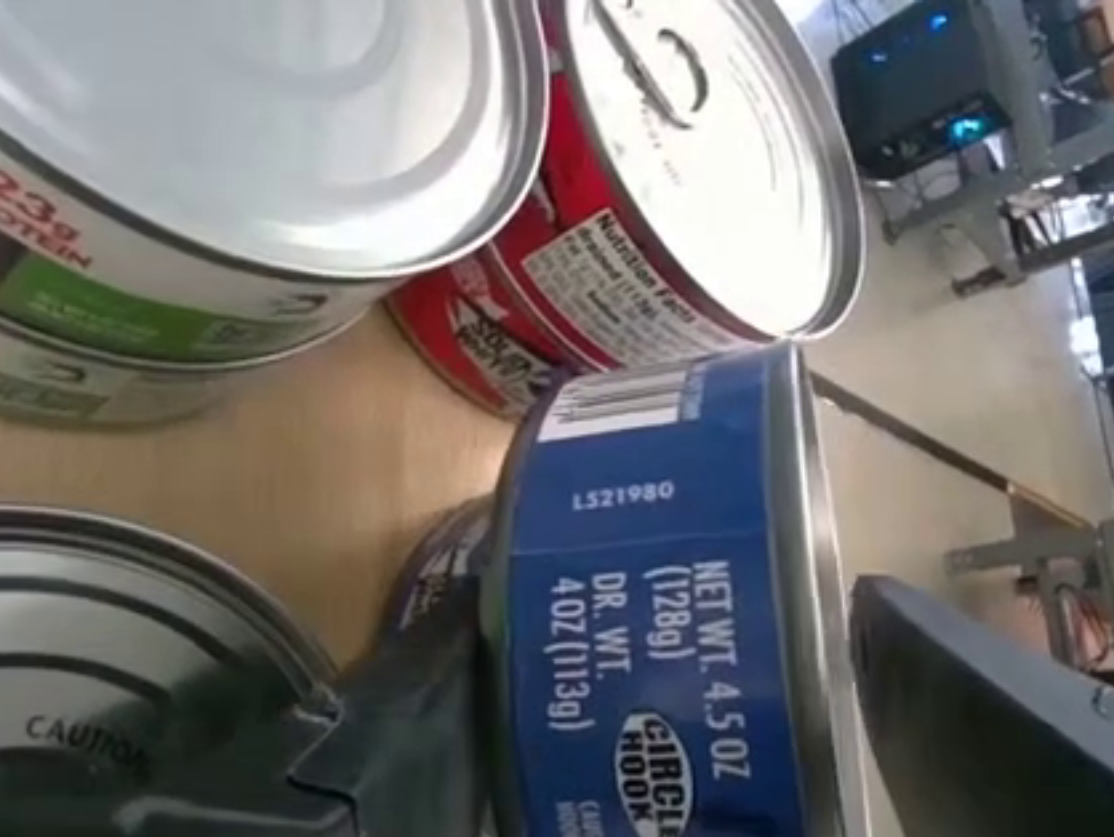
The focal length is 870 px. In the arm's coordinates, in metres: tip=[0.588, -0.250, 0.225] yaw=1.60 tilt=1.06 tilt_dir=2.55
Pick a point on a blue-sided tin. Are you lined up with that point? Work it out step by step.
Blue-sided tin: at (662, 697)
Where the gripper would land if lowered vertically: (674, 629)
Error right in the image ≈ -0.019 m
Error up in the image ≈ -0.013 m
Image right, in the arm's axes = (cos(yaw), sin(yaw)) = (cos(1.60), sin(1.60)) = (-0.029, 1.000)
Image up, in the arm's axes = (-sin(yaw), cos(yaw)) = (-1.000, -0.029)
Move = error right × image right + error up × image up = -0.019 × (-0.029, 1.000) + (-0.013) × (-1.000, -0.029) = (0.014, -0.019) m
New position = tip + move = (0.588, -0.250) + (0.014, -0.019) = (0.602, -0.269) m
Distance to move = √(0.014² + (-0.019)²) = 0.024 m
Lined up (within 0.02 m)? 0.024 ≥ 0.02, so no
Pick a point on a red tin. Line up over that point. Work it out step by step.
Red tin: at (686, 174)
Where the gripper would land if lowered vertically: (674, 629)
Error right in the image ≈ 0.006 m
Error up in the image ≈ 0.080 m
Image right, in the arm's axes = (cos(yaw), sin(yaw)) = (cos(1.60), sin(1.60)) = (-0.029, 1.000)
Image up, in the arm's axes = (-sin(yaw), cos(yaw)) = (-1.000, -0.029)
Move = error right × image right + error up × image up = 0.006 × (-0.029, 1.000) + 0.080 × (-1.000, -0.029) = (-0.080, 0.004) m
New position = tip + move = (0.588, -0.250) + (-0.080, 0.004) = (0.508, -0.246) m
Distance to move = √((-0.080)² + 0.004²) = 0.080 m
Lined up before the move (within 0.02 m)? 0.080 ≥ 0.02, so no
